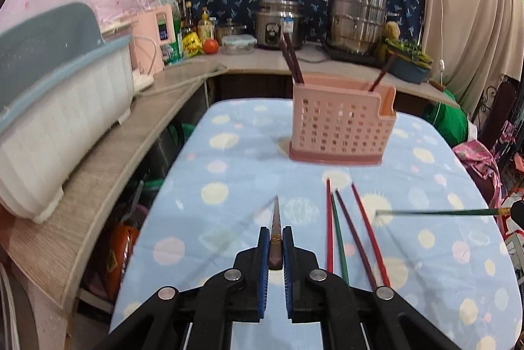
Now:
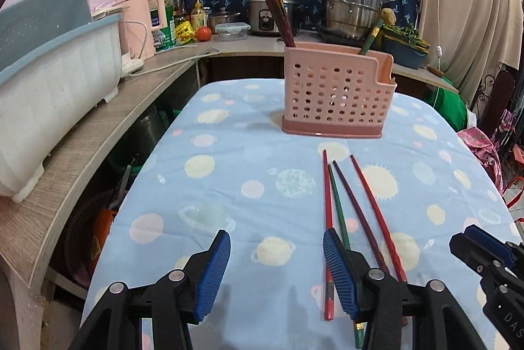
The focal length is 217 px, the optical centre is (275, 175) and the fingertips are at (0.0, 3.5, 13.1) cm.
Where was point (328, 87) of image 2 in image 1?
[333, 121]
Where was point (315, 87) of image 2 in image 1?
[321, 121]
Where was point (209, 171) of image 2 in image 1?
[224, 198]
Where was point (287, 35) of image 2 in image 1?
[296, 73]
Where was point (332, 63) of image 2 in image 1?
[337, 100]
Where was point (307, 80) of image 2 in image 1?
[314, 115]
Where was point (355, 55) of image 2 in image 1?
[359, 92]
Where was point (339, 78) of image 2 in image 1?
[343, 113]
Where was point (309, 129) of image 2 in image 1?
[314, 157]
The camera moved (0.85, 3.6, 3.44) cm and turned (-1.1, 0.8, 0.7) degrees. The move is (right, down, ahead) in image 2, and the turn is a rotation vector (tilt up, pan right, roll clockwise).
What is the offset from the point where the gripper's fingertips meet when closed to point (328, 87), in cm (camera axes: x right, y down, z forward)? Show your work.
Match in image 1: (333, 121)
Lens distortion: too large to triangulate
Depth ≈ 29.7 cm
Right of the camera ≈ 7.9 cm
Down from the camera ≈ -13.1 cm
Offset = (right, down, depth) - fingertips = (7.9, -13.1, 29.7) - (0.0, 3.5, 13.1) = (7.9, -16.6, 16.6) cm
Between the fingers? no
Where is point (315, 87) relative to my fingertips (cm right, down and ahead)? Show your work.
Match in image 1: (321, 121)
Lens distortion: too large to triangulate
Depth ≈ 30.0 cm
Right of the camera ≈ 6.0 cm
Down from the camera ≈ -13.1 cm
Offset = (right, down, depth) - fingertips = (6.0, -13.1, 30.0) - (0.0, 3.5, 13.1) = (6.0, -16.6, 16.9) cm
Between the fingers? no
